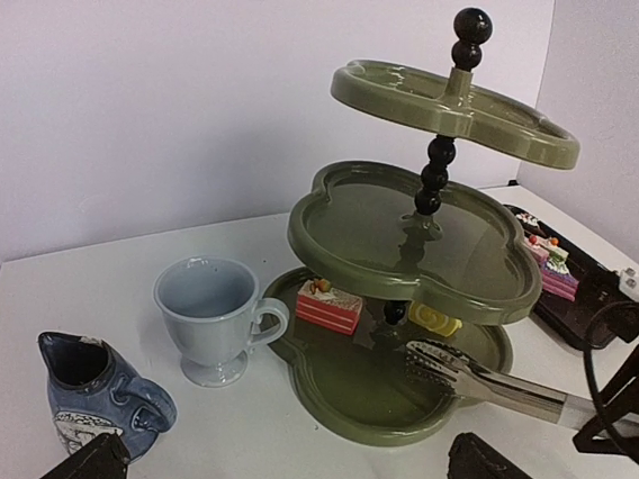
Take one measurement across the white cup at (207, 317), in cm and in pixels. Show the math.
Physical size ≈ 8.9 cm
Endpoints: (178, 347), (252, 273)
Apparent size = √((252 − 178)² + (347 − 273)²) = 105 px
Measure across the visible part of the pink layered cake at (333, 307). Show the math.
Physical size ≈ 6.8 cm
Endpoints: (298, 294), (359, 317)
Apparent size = √((359 − 298)² + (317 − 294)²) = 65 px
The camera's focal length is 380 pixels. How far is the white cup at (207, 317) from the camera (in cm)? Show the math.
Distance = focal length × physical size / apparent size = 380 × 8.9 / 105 = 32.2 cm
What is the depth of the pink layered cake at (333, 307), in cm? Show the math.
Distance = focal length × physical size / apparent size = 380 × 6.8 / 65 = 39.8 cm
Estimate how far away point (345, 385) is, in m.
0.34
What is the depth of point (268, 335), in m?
0.33
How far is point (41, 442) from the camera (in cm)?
26.3
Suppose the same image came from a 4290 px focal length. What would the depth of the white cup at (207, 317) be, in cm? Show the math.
Distance = focal length × physical size / apparent size = 4290 × 8.9 / 105 = 363.6 cm
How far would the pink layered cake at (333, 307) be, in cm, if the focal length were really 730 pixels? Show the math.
Distance = focal length × physical size / apparent size = 730 × 6.8 / 65 = 76.4 cm
